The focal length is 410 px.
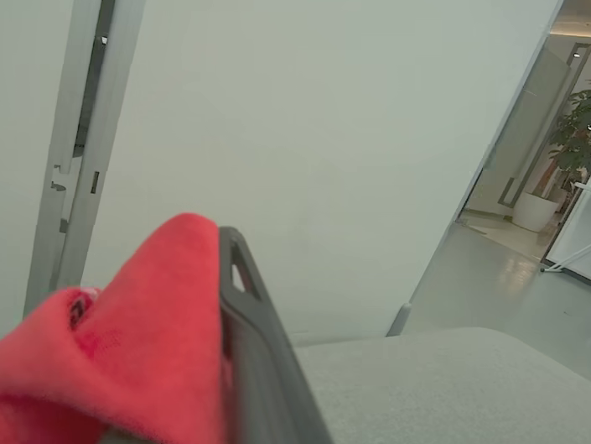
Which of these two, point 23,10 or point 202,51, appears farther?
point 202,51

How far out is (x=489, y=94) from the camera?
105.9 centimetres

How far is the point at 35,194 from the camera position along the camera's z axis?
509 millimetres

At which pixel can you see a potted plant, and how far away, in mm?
(583, 130), 4144 mm

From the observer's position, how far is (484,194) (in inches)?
180.39

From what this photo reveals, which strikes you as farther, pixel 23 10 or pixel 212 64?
pixel 212 64

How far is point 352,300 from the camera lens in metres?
1.101

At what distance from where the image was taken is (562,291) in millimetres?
3347

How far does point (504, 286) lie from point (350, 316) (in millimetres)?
2225

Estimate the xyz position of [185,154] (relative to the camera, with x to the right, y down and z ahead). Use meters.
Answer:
(-0.171, -0.107, 0.627)

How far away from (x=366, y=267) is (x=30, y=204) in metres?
0.787

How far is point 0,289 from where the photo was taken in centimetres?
53.0

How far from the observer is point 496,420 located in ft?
2.018

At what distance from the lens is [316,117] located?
761mm

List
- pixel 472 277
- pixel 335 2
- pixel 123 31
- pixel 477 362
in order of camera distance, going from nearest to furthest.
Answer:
pixel 123 31
pixel 335 2
pixel 477 362
pixel 472 277

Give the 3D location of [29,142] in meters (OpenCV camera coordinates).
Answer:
(-0.346, -0.104, 0.477)

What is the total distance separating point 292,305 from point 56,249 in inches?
21.68

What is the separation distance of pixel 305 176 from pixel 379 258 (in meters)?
0.376
